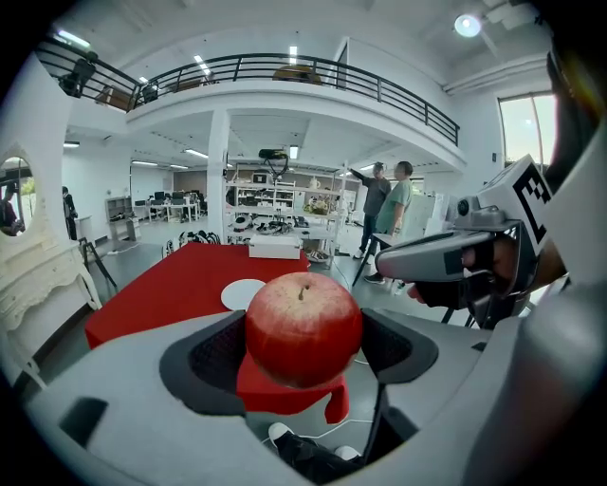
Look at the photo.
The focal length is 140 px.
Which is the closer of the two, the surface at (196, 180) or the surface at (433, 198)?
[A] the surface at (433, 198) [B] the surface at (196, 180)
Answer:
A
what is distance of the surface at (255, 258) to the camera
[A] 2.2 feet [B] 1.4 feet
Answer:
A
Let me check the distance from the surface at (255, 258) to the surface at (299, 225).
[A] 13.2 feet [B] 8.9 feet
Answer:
B
